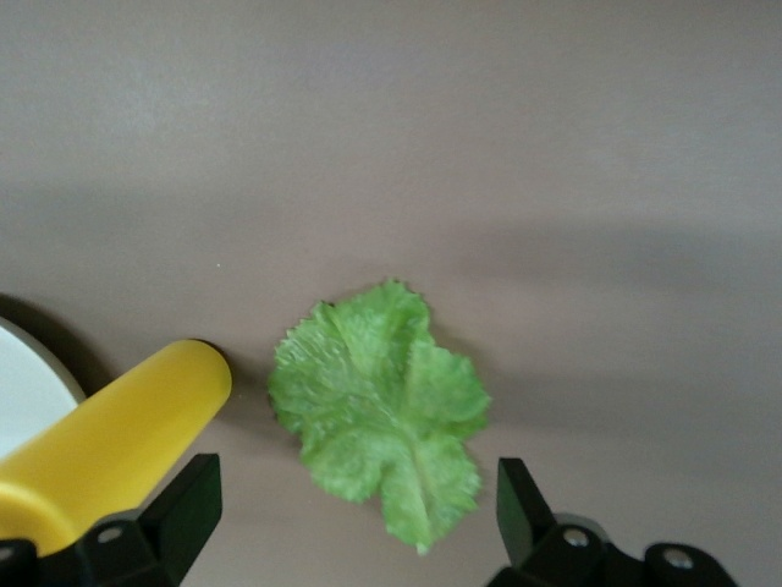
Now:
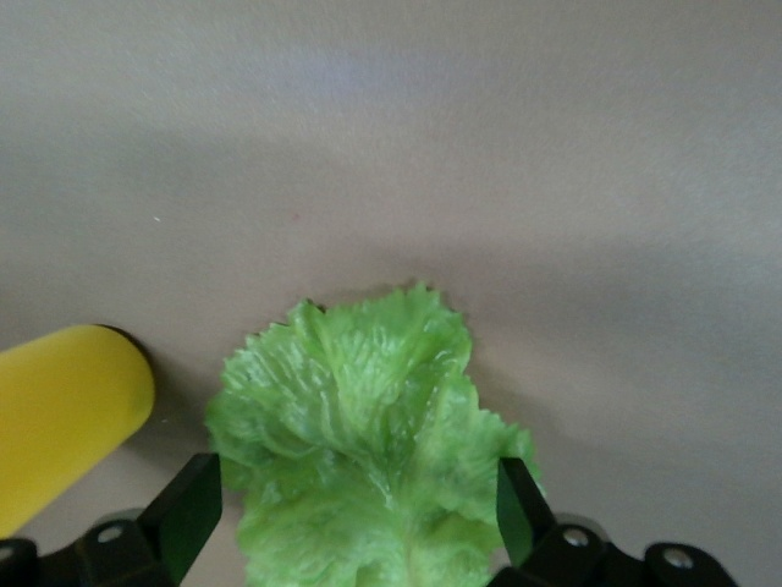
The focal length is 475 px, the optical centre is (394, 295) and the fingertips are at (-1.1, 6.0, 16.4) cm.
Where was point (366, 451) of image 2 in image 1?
[373, 390]
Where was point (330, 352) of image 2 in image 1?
[341, 330]
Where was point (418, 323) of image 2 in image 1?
[392, 304]
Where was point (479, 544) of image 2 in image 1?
[456, 439]
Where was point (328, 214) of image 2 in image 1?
[326, 245]
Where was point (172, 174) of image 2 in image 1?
[225, 234]
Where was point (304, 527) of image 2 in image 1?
[343, 445]
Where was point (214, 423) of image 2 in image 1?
[274, 390]
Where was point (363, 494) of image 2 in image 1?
[376, 419]
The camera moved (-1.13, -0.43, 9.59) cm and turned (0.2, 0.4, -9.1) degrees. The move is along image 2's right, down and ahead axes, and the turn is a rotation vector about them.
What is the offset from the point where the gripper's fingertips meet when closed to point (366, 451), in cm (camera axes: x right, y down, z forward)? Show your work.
Match in image 1: (373, 390)
Lens distortion: small
Corrected for the turn = (373, 390) rotated by (-0.2, -0.4, 9.1) degrees = (355, 387)
Disparity in y = 387 − 451 = -64 px
Pixels from centre = 387 − 295 = 92 px
Depth = (focal length × move down − pixels from centre × move ahead) / disparity = (475 × (-0.43) − 92 × 9.59) / (-64) = (-204.25 − 882.28) / (-64) = -1086.53 / (-64) = 17.0 cm
Right of the camera = (x − centre x) × depth / focal length = (366 − 394) × 17.0 / 475 = -1.0 cm
Down from the camera = (y − centre y) × depth / focal length = (451 − 295) × 17.0 / 475 = 5.6 cm
From the fingertips = (right, down, depth) − fingertips = (-1.0, 5.6, 17.0) − (-1.1, 6.0, 16.4) = (0.1, -0.4, 0.6) cm
If I closed now, would that point be between the fingertips? maybe
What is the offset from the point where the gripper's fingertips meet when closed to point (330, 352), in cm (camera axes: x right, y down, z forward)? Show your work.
Match in image 1: (341, 330)
Lens distortion: small
Corrected for the turn = (341, 330) rotated by (-0.2, -0.4, 9.1) degrees = (333, 323)
Disparity in y = 323 − 352 = -29 px
Pixels from centre = 323 − 295 = 28 px
Depth = (focal length × move down − pixels from centre × move ahead) / disparity = (475 × (-0.43) − 28 × 9.59) / (-29) = (-204.25 − 268.52) / (-29) = -472.77 / (-29) = 16.3 cm
Right of the camera = (x − centre x) × depth / focal length = (330 − 394) × 16.3 / 475 = -2.2 cm
Down from the camera = (y − centre y) × depth / focal length = (352 − 295) × 16.3 / 475 = 2.0 cm
From the fingertips = (right, down, depth) − fingertips = (-2.2, 2.0, 16.3) − (-1.1, 6.0, 16.4) = (-1.1, -4.0, -0.1) cm
If I closed now, would that point be between the fingertips? no
